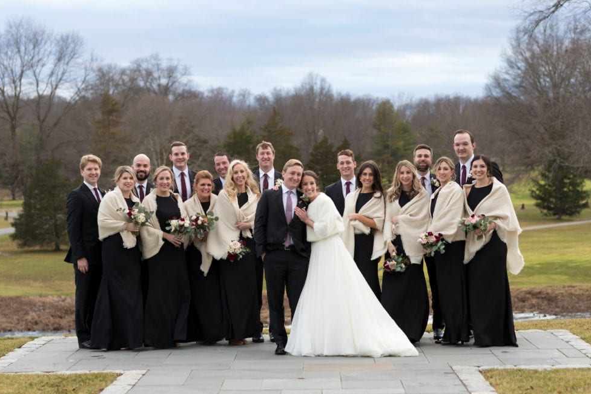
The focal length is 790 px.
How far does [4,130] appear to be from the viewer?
61.9 m

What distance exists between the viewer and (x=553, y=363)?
8.79 metres

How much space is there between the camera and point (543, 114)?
58166mm

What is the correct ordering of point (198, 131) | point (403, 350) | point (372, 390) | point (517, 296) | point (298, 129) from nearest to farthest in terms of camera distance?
point (372, 390) < point (403, 350) < point (517, 296) < point (198, 131) < point (298, 129)

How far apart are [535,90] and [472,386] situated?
5706 centimetres

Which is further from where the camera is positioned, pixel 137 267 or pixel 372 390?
pixel 137 267

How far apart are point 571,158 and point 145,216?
40.0 m

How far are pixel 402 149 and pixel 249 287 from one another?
58.1m

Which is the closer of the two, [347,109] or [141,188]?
[141,188]

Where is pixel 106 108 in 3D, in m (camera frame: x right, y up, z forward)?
(-13.12, 6.15, 55.24)

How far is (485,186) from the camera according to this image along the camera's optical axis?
10.2 meters

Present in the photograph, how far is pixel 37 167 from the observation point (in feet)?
203

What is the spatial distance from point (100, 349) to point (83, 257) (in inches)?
48.2

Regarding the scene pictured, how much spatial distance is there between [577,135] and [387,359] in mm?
33278

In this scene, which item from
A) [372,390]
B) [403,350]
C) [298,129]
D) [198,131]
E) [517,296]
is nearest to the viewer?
[372,390]

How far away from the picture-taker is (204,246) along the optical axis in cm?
1051

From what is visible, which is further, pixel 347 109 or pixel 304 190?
pixel 347 109

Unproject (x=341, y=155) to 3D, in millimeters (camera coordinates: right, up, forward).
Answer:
(641, 578, 10992)

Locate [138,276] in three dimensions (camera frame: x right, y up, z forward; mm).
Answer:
(-2047, -1033, 10351)

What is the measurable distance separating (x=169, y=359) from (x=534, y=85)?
184ft

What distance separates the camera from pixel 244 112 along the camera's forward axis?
2699 inches

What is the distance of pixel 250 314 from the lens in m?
10.5

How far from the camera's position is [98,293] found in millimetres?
10382
